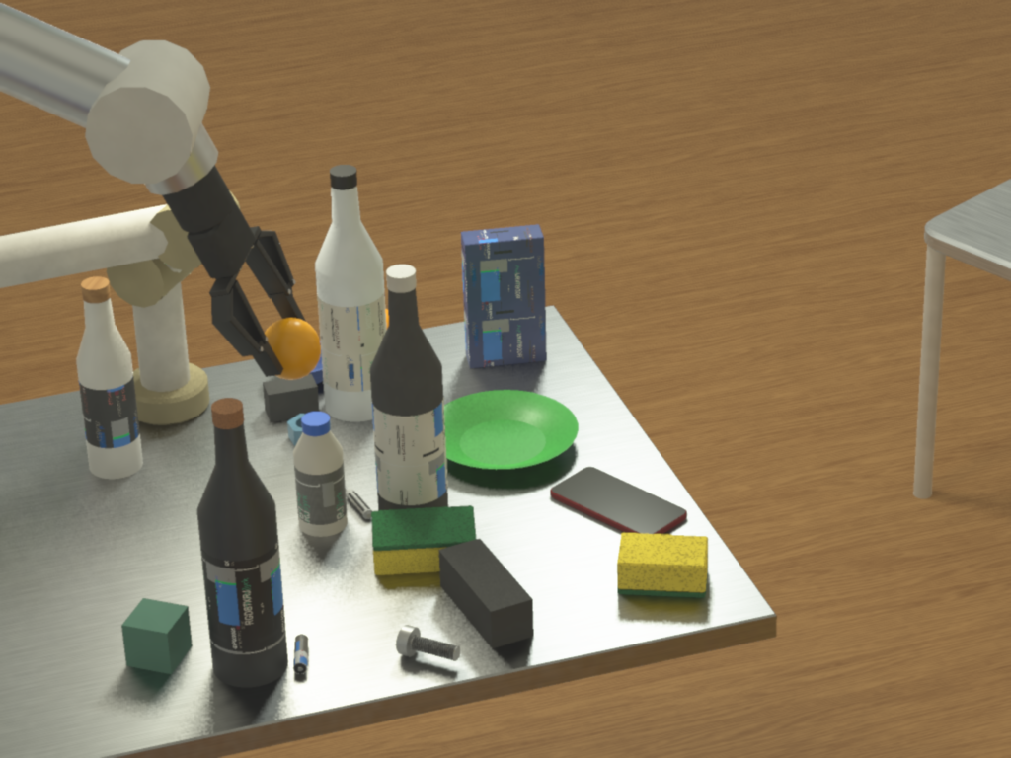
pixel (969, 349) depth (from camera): 15.1 feet
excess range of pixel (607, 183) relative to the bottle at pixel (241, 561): 8.4 feet
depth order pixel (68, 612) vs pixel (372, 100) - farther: pixel (372, 100)
